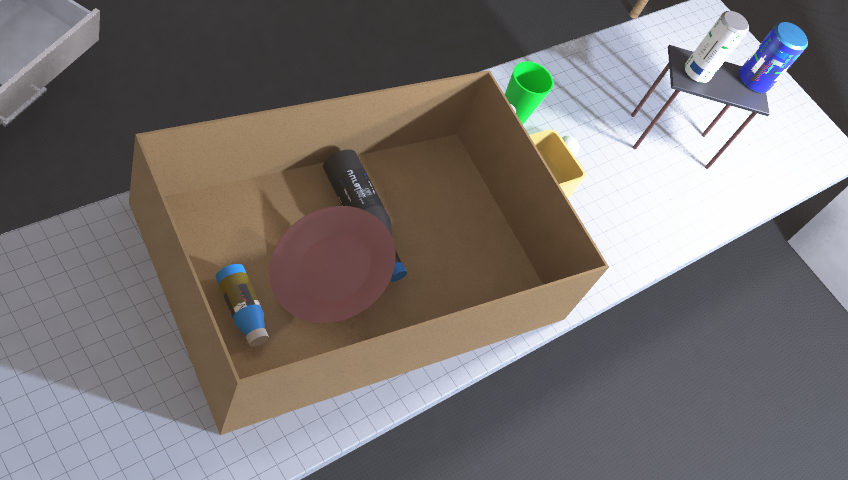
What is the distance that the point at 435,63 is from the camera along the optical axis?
2753mm

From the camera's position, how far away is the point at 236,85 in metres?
2.502

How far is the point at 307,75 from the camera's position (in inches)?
101.97

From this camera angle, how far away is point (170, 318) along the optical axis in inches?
56.77

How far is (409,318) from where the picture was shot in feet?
5.112

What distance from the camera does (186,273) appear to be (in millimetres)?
1326

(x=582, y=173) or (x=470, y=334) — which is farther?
(x=582, y=173)

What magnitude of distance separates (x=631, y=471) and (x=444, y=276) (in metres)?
0.881

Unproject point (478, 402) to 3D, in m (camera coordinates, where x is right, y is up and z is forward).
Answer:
(0.121, -0.361, 2.216)

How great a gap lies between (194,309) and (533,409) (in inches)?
43.62

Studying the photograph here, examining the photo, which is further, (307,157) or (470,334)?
(307,157)

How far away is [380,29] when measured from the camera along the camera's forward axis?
2762 mm

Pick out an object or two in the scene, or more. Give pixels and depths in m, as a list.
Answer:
- can (716, 46): 1.715 m

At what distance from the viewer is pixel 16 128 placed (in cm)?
224.6

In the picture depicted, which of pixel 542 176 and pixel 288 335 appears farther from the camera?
pixel 542 176

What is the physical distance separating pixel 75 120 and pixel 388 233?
111.9 centimetres

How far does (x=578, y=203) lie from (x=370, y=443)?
69.1 cm

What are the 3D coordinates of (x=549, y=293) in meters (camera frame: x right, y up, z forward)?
(0.188, -0.080, 1.493)
